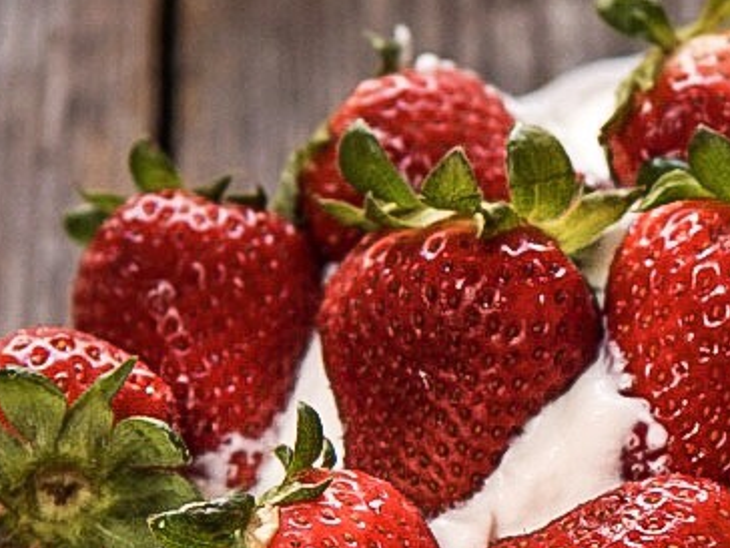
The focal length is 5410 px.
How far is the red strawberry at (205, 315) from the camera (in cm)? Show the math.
Edge pixels: (82, 201), (284, 405)
Physical span ≈ 3.8 cm
Span in pixels = √((284 - 82)² + (405 - 201)²) = 287 px
Depth = focal length × physical span / span in pixels = 5410 × 3.8 / 287 = 71.6 cm
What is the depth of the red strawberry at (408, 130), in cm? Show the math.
Edge pixels: (476, 72), (332, 260)
Physical span ≈ 3.2 cm
Span in pixels = √((476 - 332)² + (260 - 72)²) = 237 px
Depth = focal length × physical span / span in pixels = 5410 × 3.2 / 237 = 73.0 cm
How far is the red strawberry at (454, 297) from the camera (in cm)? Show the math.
Edge pixels: (452, 151), (452, 505)
Physical span ≈ 4.6 cm
Span in pixels = 505 - 151 = 354 px
Depth = focal length × physical span / span in pixels = 5410 × 4.6 / 354 = 70.3 cm
